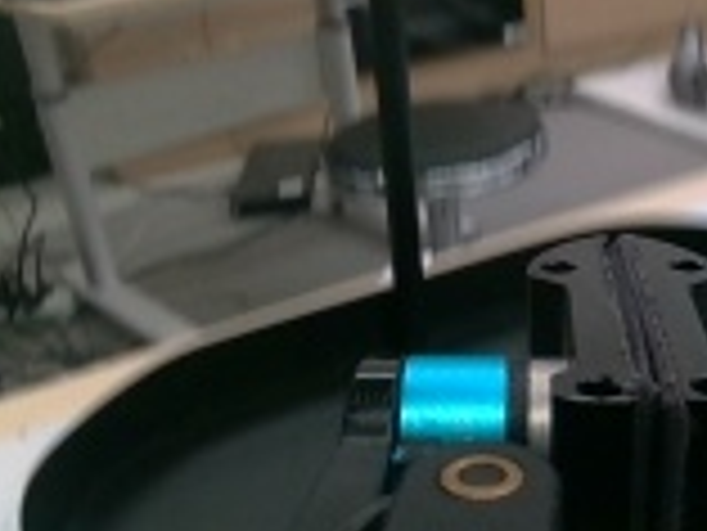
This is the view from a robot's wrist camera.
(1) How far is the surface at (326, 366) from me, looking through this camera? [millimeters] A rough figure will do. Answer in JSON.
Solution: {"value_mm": 388}
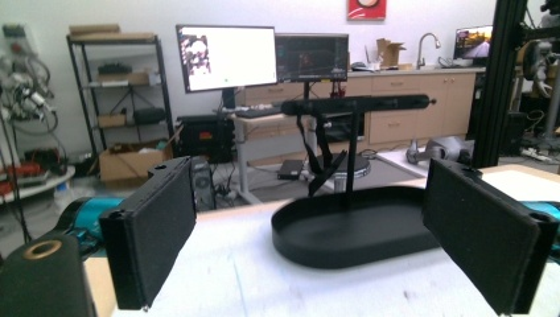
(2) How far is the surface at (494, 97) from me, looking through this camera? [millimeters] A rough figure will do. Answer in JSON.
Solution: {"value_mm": 1286}
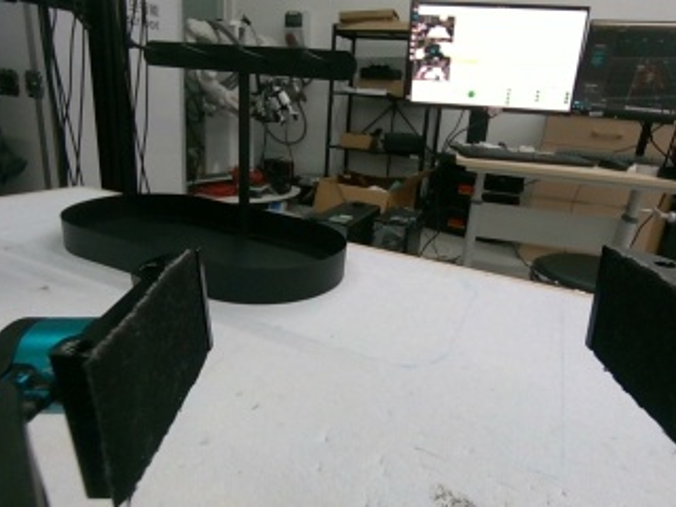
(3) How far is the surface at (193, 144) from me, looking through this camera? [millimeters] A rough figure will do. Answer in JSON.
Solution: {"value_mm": 2999}
